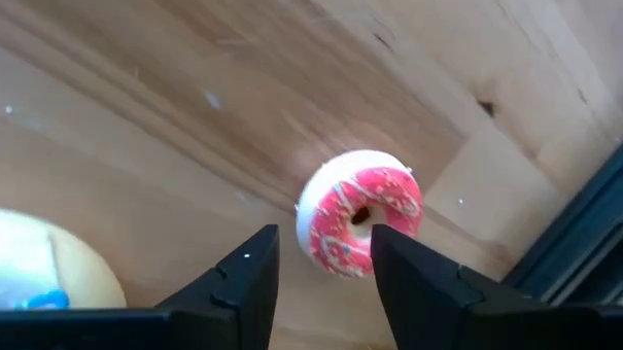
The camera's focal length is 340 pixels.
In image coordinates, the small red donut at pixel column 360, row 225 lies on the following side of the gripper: right.
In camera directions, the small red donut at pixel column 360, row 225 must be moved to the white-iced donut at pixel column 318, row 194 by 0.7 inches to the left, 0.5 inches up and 0.5 inches back.
